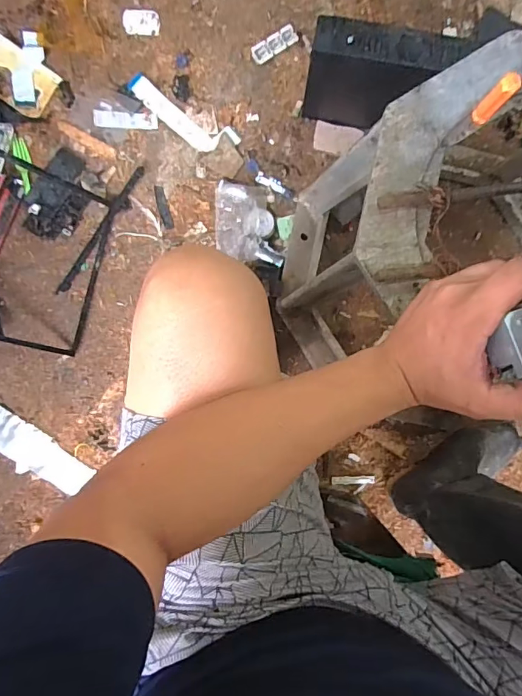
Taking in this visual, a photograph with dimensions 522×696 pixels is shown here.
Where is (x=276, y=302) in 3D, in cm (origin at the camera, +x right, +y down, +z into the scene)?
(2.7, -7.9, 81.9)

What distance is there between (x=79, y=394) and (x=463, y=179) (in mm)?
782

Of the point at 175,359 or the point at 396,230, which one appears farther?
the point at 396,230

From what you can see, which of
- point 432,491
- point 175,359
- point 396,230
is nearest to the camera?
point 175,359

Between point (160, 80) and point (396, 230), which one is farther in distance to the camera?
point (160, 80)

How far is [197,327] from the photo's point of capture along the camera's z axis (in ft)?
1.10

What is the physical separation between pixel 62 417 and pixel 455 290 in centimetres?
70.4

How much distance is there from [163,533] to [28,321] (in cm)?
65.2

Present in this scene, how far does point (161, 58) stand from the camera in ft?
2.80

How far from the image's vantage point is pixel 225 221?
835 millimetres

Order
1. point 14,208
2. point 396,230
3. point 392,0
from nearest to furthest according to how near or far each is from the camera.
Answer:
point 396,230 → point 14,208 → point 392,0

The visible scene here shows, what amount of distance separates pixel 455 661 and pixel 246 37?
98.2 centimetres

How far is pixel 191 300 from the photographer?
336 mm

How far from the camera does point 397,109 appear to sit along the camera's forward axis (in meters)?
0.50

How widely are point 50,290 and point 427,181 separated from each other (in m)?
0.63

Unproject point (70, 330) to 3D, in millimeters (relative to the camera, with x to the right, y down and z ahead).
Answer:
(-330, -30, 817)

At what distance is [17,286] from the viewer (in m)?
0.80

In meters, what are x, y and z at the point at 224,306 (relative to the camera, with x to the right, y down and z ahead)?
(-0.026, -0.030, 0.342)

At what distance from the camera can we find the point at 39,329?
2.637ft

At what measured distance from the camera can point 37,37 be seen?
79.8cm

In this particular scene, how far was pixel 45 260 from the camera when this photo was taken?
0.81m

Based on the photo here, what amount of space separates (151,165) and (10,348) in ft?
1.32
